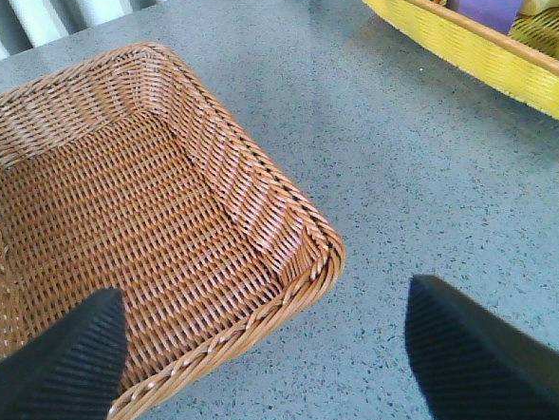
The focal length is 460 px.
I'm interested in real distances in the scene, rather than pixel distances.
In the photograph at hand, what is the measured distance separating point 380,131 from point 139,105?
24.2cm

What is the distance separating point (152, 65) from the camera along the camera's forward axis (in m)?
0.452

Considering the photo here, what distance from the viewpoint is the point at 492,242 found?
0.345 metres

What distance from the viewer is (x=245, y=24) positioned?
588mm

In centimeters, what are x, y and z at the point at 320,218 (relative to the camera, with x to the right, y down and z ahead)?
(2.6, 0.5, 29.7)

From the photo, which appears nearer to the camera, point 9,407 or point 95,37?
point 9,407

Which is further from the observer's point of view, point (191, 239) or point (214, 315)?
point (191, 239)

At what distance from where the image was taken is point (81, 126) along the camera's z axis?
1.491 feet

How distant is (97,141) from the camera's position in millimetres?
449

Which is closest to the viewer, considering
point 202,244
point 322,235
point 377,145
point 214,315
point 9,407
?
point 9,407

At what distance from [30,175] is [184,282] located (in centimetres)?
19.9

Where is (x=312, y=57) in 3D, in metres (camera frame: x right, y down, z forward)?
(0.038, -0.174, 0.526)

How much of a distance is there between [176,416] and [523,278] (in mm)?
247

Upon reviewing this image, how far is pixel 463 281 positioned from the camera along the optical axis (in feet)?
1.080

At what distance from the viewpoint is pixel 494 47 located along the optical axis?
385 mm

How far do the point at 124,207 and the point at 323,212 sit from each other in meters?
0.167

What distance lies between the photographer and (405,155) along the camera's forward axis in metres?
0.410

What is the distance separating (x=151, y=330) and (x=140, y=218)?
0.103 meters

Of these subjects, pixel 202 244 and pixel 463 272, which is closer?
pixel 463 272

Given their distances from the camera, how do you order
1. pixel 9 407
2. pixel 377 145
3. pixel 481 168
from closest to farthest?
pixel 9 407 → pixel 481 168 → pixel 377 145

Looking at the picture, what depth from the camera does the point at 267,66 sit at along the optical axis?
1.723ft

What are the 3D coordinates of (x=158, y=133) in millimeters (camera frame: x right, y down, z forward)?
(-118, -74, 448)

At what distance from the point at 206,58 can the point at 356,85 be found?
0.187 meters
